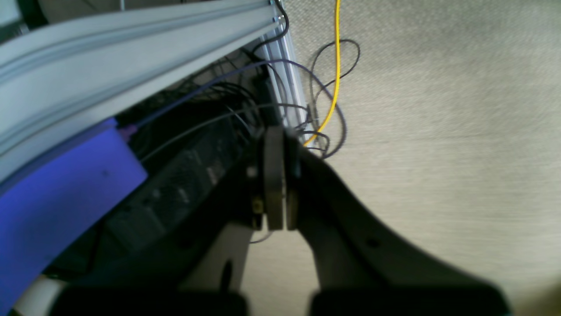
Of the two, the spot at [490, 187] and the aluminium frame rail at [132, 52], the one nearest the camera is the aluminium frame rail at [132, 52].
Comparing how far the spot at [23, 110] and the spot at [235, 60] are from the camera, the farther is the spot at [235, 60].
Going straight from the spot at [11, 125] to the aluminium frame rail at [132, 52] covers 8.8 centimeters.
The straight-line distance between the spot at [193, 135] and the spot at [526, 259] is 110.8 centimeters.
Between the spot at [193, 135] and the spot at [526, 259], the object deeper in the scene is the spot at [526, 259].
Comparing the spot at [233, 147] with the spot at [11, 125], the nearer to the camera is the spot at [11, 125].
